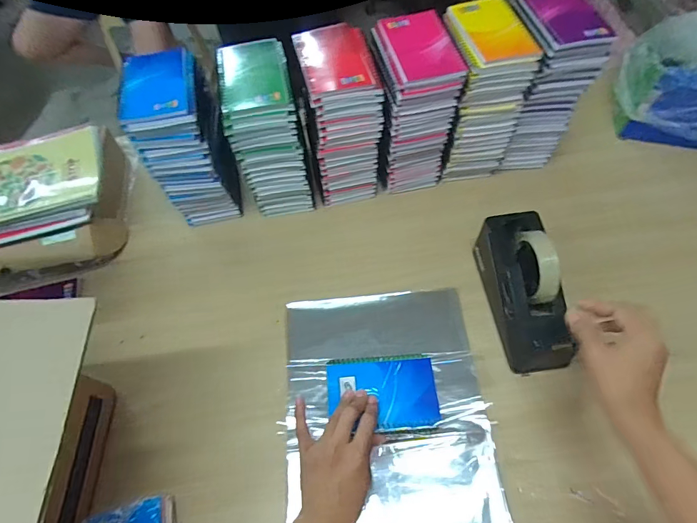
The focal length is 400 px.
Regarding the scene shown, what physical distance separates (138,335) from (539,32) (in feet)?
2.369

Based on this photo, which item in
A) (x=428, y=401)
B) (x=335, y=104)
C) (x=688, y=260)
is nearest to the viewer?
(x=428, y=401)

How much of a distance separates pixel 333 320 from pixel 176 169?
1.037 feet

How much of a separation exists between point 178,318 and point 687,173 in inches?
33.77

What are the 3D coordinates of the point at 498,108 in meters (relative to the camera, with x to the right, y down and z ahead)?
(0.222, -0.226, 0.591)

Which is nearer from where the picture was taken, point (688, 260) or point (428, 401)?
point (428, 401)

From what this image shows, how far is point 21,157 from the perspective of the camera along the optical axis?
2.273 ft

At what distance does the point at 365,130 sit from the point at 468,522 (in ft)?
1.694

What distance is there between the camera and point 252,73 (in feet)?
1.746

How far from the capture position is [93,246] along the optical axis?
0.654 metres

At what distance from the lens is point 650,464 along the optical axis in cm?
34.1

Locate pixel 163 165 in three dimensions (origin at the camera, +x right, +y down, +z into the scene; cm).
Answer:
(-26.2, -13.6, 56.8)

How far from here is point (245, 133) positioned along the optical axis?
53.0cm

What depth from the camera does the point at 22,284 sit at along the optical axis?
2.248 ft

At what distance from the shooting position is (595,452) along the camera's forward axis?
493mm

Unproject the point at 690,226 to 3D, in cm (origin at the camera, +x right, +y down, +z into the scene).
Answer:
(51.7, -5.2, 60.5)

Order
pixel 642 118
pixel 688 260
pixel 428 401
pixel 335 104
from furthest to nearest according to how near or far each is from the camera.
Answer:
pixel 642 118 > pixel 688 260 > pixel 335 104 > pixel 428 401

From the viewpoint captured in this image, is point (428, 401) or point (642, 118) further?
point (642, 118)

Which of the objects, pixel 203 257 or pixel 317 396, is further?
pixel 203 257

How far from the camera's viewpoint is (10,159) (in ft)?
2.270

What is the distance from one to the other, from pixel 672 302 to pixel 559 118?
0.332 meters

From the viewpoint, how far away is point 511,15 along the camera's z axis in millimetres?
559

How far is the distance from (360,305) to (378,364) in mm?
115
